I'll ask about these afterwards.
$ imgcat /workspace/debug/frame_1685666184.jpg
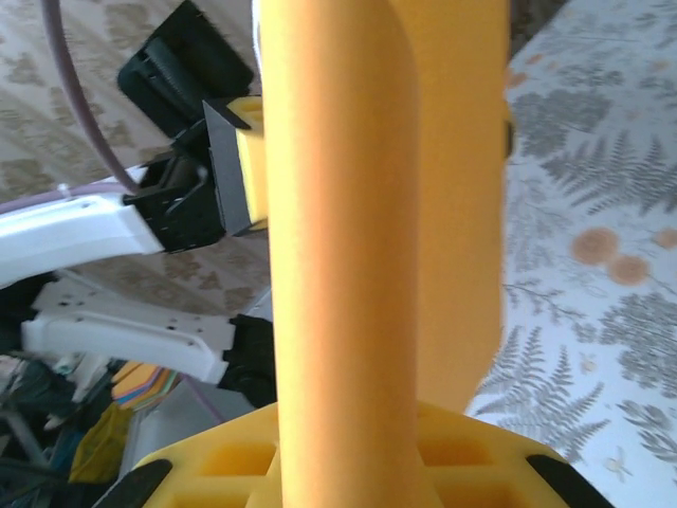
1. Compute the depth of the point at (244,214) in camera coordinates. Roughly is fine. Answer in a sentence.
The distance from the camera to the point at (244,214) is 164mm.
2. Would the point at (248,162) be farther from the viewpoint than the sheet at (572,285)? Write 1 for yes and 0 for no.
0
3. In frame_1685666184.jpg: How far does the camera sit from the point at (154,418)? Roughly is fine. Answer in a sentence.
Looking through the camera, the point at (154,418) is about 878mm away.
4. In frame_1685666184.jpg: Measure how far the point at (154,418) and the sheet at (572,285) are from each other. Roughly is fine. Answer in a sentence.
distance from the point at (154,418) to the sheet at (572,285) is roughly 854mm
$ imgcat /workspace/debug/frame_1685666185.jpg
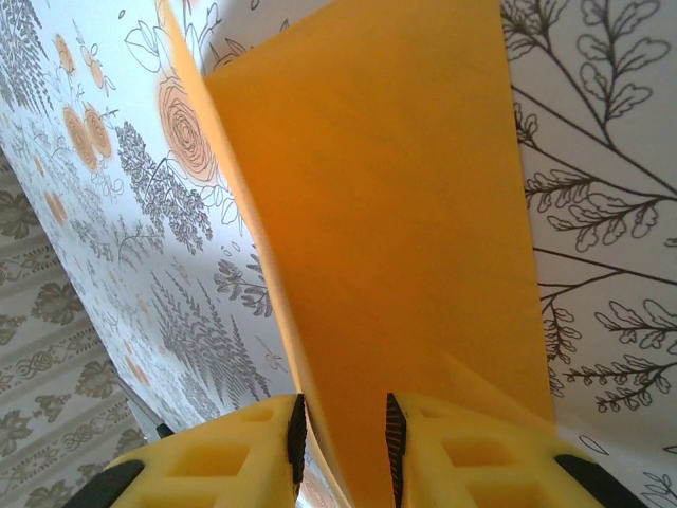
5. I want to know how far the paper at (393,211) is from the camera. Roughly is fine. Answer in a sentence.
From where the picture was taken, the paper at (393,211) is about 95mm away.
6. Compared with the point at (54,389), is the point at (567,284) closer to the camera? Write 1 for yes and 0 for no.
1
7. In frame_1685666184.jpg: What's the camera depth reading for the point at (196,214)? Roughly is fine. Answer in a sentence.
The point at (196,214) is at a depth of 299mm.
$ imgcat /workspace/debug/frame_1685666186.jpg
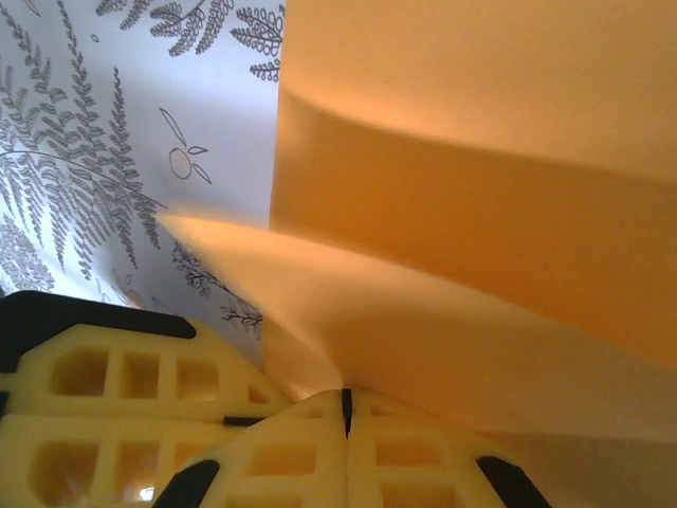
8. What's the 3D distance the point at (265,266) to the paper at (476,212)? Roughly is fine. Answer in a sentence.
Between the point at (265,266) and the paper at (476,212), the distance is 50mm.
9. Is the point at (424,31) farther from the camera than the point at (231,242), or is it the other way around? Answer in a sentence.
Comparing the point at (424,31) with the point at (231,242), the object at greater depth is the point at (231,242).
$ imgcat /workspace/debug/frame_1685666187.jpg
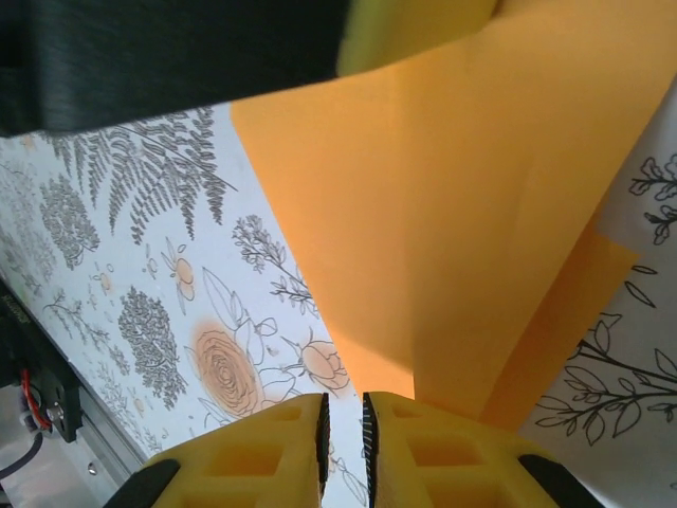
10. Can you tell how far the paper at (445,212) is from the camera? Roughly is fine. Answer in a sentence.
The distance from the camera to the paper at (445,212) is 88mm.
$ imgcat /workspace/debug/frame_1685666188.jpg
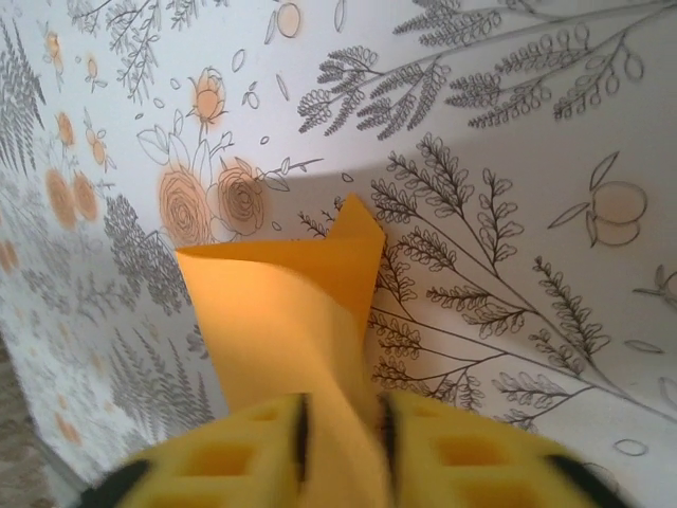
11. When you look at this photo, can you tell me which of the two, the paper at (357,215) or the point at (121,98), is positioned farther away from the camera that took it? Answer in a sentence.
Of the paper at (357,215) and the point at (121,98), the one sitting further away is the point at (121,98).
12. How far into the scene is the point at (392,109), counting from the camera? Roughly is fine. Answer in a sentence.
The distance from the camera to the point at (392,109) is 108mm.
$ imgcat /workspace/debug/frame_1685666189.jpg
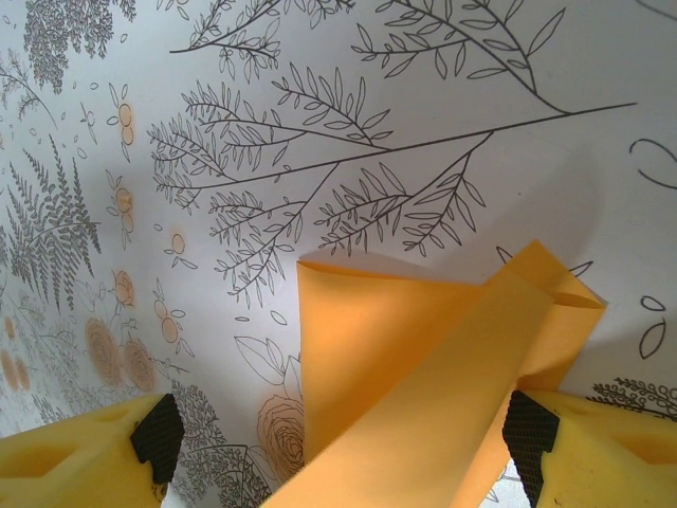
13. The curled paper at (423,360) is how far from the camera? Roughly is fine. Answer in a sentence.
Looking through the camera, the curled paper at (423,360) is about 89mm away.
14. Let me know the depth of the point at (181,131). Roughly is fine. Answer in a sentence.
Along the camera's viewing axis, the point at (181,131) is 148mm out.
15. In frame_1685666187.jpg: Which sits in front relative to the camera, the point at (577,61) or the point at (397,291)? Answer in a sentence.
Of the point at (577,61) and the point at (397,291), nearest the camera position is the point at (577,61).
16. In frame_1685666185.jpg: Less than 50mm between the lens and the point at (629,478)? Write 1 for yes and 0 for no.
0
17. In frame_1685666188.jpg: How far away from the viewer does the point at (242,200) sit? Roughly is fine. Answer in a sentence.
The point at (242,200) appears at a camera distance of 156mm.
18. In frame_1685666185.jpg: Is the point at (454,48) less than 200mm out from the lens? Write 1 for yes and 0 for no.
1
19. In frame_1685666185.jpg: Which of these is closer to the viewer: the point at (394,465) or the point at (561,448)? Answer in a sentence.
Of the point at (394,465) and the point at (561,448), the shallower in depth is the point at (561,448).
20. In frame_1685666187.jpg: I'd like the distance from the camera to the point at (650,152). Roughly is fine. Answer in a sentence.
The photo places the point at (650,152) at a depth of 65mm.
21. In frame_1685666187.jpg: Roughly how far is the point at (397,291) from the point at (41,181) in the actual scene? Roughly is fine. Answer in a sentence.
The distance of the point at (397,291) from the point at (41,181) is about 234mm.
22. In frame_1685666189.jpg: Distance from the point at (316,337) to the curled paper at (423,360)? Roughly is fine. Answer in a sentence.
Going straight from the curled paper at (423,360) to the point at (316,337) covers 41mm.
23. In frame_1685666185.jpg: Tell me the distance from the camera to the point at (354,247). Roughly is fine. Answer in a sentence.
Seen from the camera, the point at (354,247) lies at a depth of 109mm.
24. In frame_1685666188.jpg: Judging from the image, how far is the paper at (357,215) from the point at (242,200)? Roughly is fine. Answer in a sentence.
The real-world distance between the paper at (357,215) and the point at (242,200) is approximately 54mm.
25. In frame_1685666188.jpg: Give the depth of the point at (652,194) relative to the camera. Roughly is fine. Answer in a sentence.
The distance from the camera to the point at (652,194) is 80mm.
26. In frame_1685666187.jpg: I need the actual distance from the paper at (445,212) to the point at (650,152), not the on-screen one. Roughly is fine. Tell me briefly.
Straight-line distance, the paper at (445,212) to the point at (650,152): 37mm.
